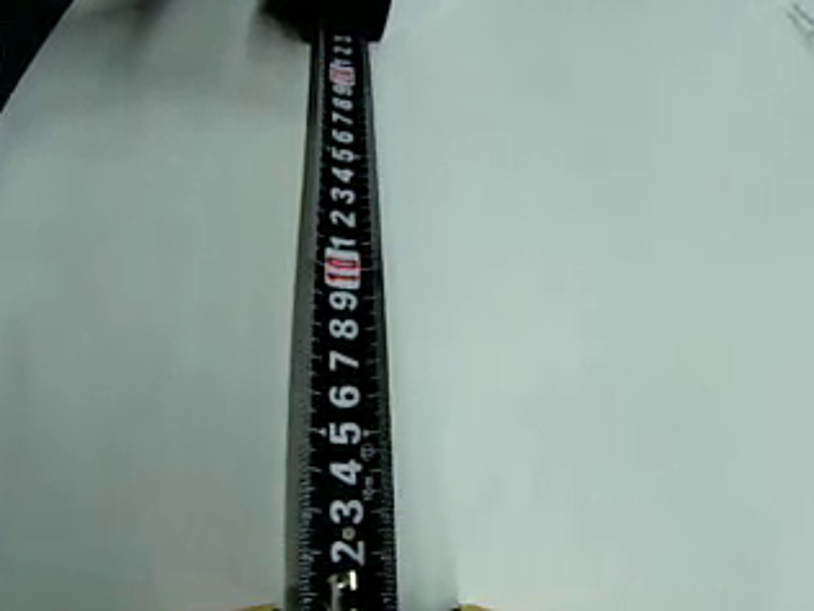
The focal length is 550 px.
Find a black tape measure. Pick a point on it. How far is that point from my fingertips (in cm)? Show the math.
Where the fingertips would meet: pixel (384, 586), depth ≈ 12.5 cm
Black tape measure: pixel (346, 604), depth ≈ 11.5 cm
Forward = object depth - fingertip depth = 11.5 - 12.5 = -1.0 cm
Right of the fingertips ≈ -0.9 cm
Down from the fingertips ≈ 0.0 cm
Total distance = √(forward² + right² + down²) = √((-1.0)² + (-0.9)² + 0.0²) = 1.3 cm
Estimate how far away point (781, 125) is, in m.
0.211
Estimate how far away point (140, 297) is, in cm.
16.3
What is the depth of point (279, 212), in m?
0.178
